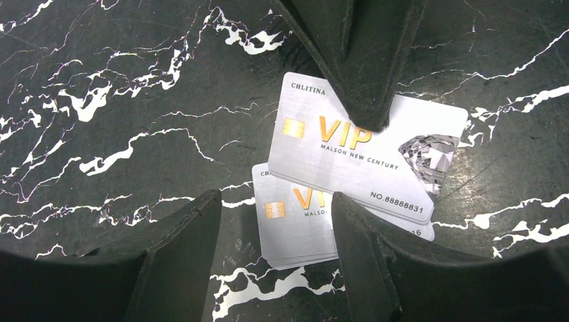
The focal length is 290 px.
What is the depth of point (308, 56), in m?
0.18
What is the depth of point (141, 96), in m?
0.22
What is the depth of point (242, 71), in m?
0.19
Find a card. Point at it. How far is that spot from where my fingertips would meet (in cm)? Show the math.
Where the fingertips would meet: at (274, 198), depth ≈ 14.9 cm
Card: at (386, 167), depth ≈ 14.0 cm
Ahead = object depth - fingertip depth = 14.0 - 14.9 = -0.9 cm
Right of the fingertips ≈ 5.4 cm
Down from the fingertips ≈ -1.6 cm
Straight-line distance = √(ahead² + right² + down²) = √((-0.9)² + 5.4² + (-1.6)²) = 5.7 cm
